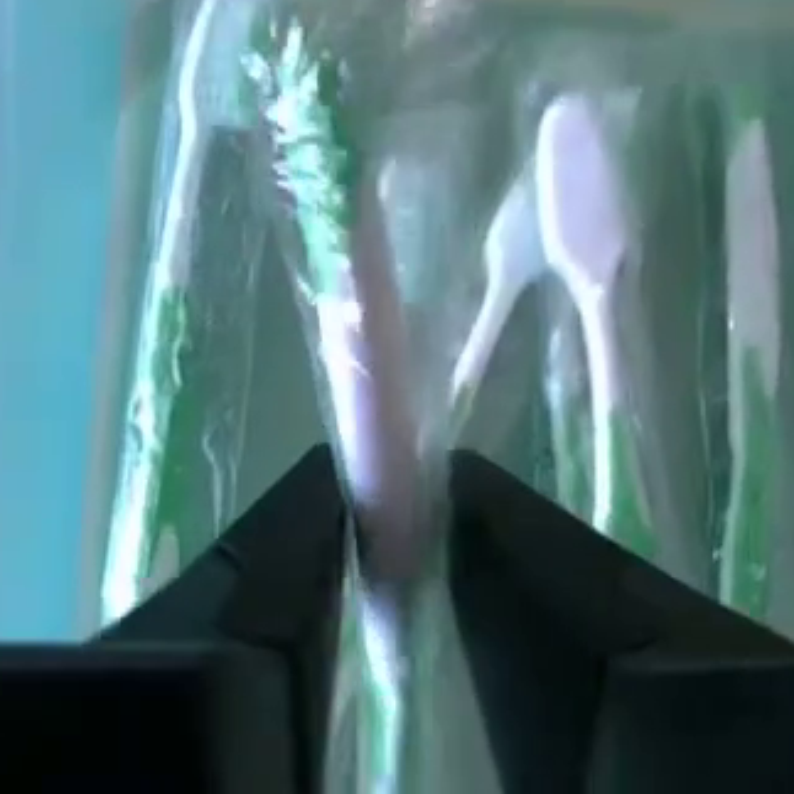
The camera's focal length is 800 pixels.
<question>Quick one: fingertip distance to the toothbrush at [156, 519]?
A: 6.4 centimeters
B: 3.5 centimeters</question>
<answer>A: 6.4 centimeters</answer>
